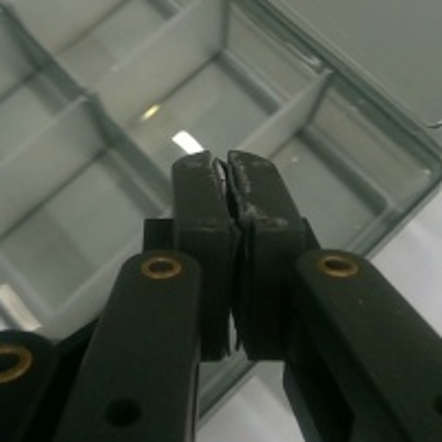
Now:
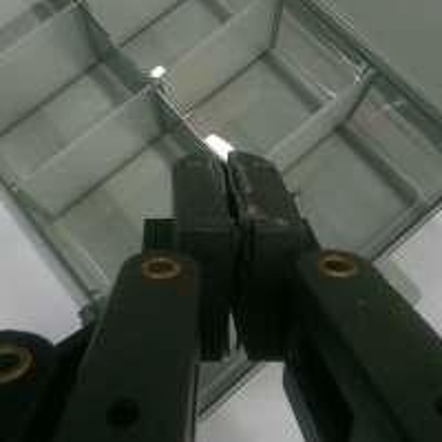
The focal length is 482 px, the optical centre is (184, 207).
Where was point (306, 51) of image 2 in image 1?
[261, 51]
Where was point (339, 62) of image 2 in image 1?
[296, 61]
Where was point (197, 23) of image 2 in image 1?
[144, 24]
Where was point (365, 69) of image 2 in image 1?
[321, 68]
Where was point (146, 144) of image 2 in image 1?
[90, 160]
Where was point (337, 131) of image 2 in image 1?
[297, 136]
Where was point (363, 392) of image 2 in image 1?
on the gripper
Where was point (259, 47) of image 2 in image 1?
[210, 48]
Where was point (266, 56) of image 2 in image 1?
[218, 57]
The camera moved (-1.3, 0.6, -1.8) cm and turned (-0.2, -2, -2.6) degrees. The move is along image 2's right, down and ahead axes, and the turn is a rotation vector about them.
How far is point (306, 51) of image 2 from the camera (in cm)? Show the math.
Match in image 1: (261, 51)
Lens distortion: small
Without the rotation = (261, 51) rotated by (0.2, 2, 2.6) degrees = (286, 52)
Parallax in x = 286 − 306 = -20 px
Pixels from centre = 286 − 184 = 102 px
Depth = (focal length × move right − pixels from centre × move ahead) ÷ parallax = (482 × (-1.3) − 102 × (-1.8)) ÷ (-20) = (-626.6 − (-183.6)) ÷ (-20) = -443 ÷ (-20) = 22.1 cm
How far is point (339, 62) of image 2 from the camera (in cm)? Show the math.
Match in image 1: (296, 61)
Lens distortion: small
Without the rotation = (296, 61) rotated by (0.2, 2, 2.6) degrees = (321, 64)
Parallax in x = 321 − 339 = -18 px
Pixels from centre = 321 − 184 = 137 px
Depth = (focal length × move right − pixels from centre × move ahead) ÷ parallax = (482 × (-1.3) − 137 × (-1.8)) ÷ (-18) = (-626.6 − (-246.6)) ÷ (-18) = -380 ÷ (-18) = 21.1 cm
